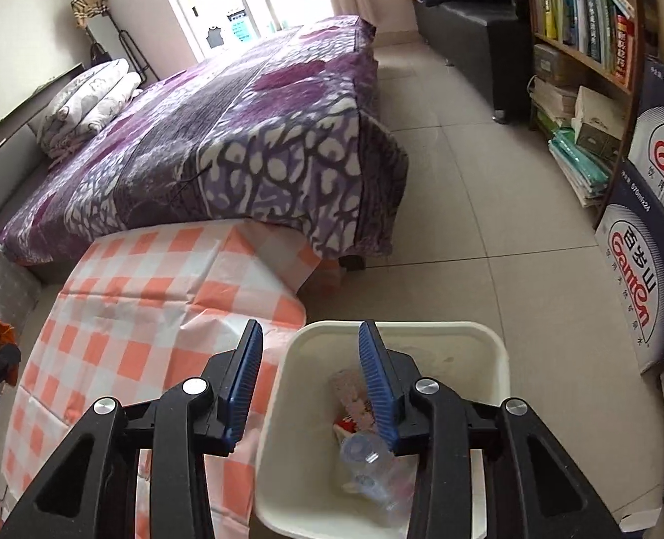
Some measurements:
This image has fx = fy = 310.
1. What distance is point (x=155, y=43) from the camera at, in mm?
roughly 1779 mm
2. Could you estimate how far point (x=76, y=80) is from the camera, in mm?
roughly 1096 mm
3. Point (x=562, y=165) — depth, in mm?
roughly 607 mm
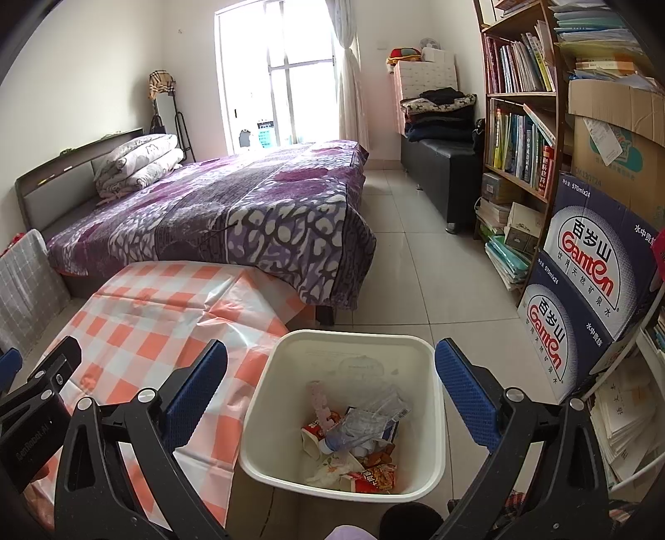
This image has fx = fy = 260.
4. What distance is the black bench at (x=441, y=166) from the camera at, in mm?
roughly 1061 mm
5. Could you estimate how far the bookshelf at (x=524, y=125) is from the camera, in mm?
roughly 587 mm
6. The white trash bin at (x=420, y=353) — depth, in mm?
roughly 333 mm
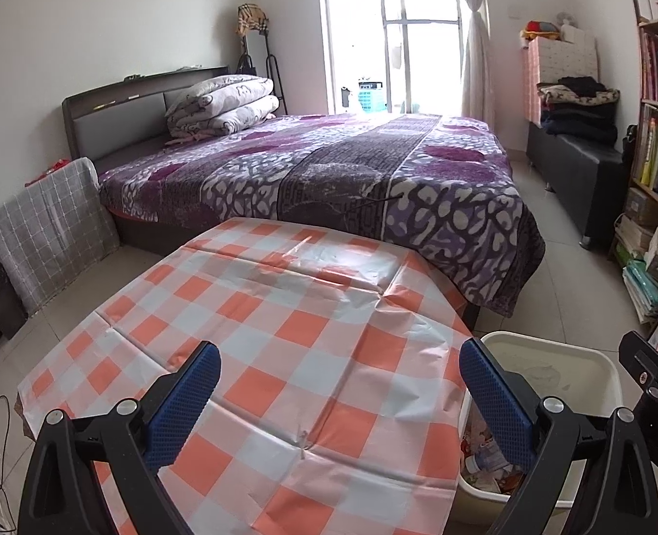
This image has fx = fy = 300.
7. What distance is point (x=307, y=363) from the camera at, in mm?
roughly 348 mm
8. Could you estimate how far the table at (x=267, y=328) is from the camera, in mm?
roughly 404 mm
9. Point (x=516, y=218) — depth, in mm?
roughly 504 mm
